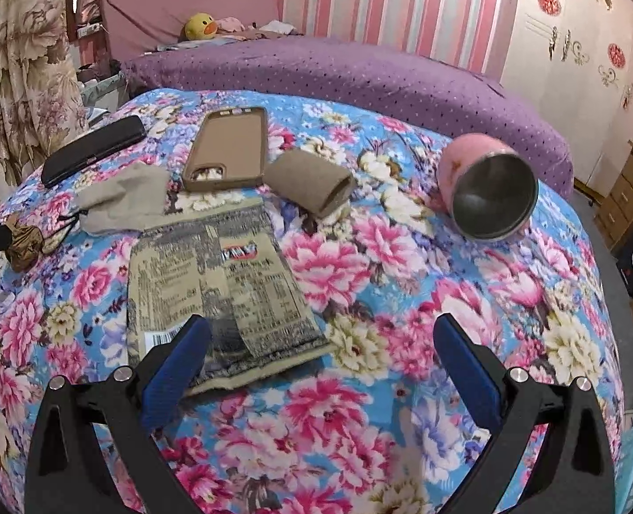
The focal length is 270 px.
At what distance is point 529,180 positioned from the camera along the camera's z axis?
0.505ft

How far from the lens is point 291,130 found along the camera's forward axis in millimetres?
269

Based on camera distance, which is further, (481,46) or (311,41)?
(481,46)

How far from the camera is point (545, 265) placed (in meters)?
0.168

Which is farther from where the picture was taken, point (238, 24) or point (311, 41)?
point (238, 24)

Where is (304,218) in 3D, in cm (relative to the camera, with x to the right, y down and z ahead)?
(-0.8, -2.7, 19.0)

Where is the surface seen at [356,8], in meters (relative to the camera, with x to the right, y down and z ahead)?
(0.382, -2.373, 1.787)

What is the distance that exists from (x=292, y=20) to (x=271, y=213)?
306.6 cm

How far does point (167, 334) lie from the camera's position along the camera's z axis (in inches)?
4.68

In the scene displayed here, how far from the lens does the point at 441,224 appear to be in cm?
19.5

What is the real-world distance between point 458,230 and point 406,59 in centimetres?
138.6

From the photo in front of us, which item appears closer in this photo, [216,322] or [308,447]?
[308,447]

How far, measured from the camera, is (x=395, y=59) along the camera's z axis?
0.985m

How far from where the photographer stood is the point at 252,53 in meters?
0.840

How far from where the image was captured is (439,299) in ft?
0.495

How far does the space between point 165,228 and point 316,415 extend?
0.149 m

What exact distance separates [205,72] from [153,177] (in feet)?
3.240

